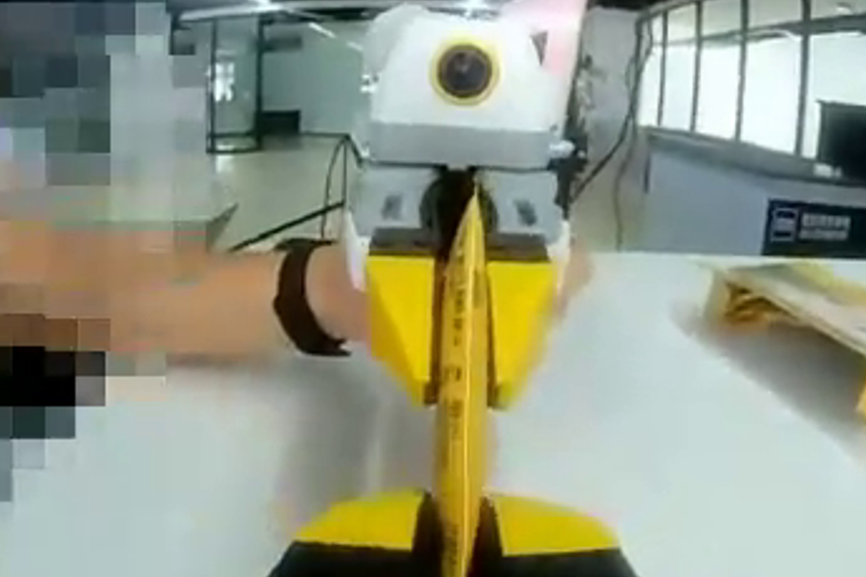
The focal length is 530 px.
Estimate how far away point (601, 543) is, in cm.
8.4
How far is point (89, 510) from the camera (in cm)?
19.4
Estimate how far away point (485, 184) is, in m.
0.218
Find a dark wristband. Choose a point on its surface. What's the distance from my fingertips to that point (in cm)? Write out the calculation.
Where the fingertips would meet: pixel (502, 458), depth ~ 12.8 cm
Dark wristband: pixel (292, 309), depth ~ 30.7 cm
Forward = object depth - fingertip depth = 30.7 - 12.8 = 17.9 cm
Right of the fingertips ~ -11.2 cm
Down from the fingertips ~ -1.5 cm
Total distance = sqrt(forward**2 + right**2 + down**2) = sqrt(17.9**2 + (-11.2)**2 + (-1.5)**2) = 21.2 cm
